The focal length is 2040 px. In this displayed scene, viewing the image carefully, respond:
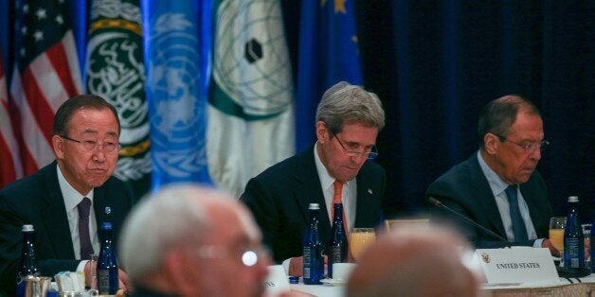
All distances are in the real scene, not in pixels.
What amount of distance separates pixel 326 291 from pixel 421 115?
526 centimetres

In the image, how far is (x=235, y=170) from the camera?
1202 centimetres

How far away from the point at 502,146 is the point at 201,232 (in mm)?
8176

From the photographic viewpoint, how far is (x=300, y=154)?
9.85 meters

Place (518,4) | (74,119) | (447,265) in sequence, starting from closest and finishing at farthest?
(447,265) < (74,119) < (518,4)

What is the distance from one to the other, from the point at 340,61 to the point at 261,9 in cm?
57

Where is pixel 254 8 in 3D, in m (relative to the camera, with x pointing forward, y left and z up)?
(12.12, 0.26, 0.83)

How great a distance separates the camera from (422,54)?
12.6 meters

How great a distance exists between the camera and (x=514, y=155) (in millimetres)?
10492

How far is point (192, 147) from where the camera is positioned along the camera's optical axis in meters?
11.9

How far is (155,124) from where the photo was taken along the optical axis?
11.9m

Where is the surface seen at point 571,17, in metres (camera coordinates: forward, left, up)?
(12.44, -1.67, 0.80)

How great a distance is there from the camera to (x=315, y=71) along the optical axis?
12305mm

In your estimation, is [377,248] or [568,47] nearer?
[377,248]

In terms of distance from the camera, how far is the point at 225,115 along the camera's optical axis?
12.1 meters

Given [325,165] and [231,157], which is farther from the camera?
[231,157]

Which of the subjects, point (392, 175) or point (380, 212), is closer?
point (380, 212)

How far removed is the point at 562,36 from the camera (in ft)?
40.5

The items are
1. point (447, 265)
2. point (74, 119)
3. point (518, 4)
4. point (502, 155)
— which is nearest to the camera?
point (447, 265)

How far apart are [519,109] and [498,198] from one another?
0.48 m

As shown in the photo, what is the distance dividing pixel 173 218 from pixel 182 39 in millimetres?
9499

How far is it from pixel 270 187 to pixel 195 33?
2.83 metres

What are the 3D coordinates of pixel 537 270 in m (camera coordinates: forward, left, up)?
(8.41, -0.99, -0.51)
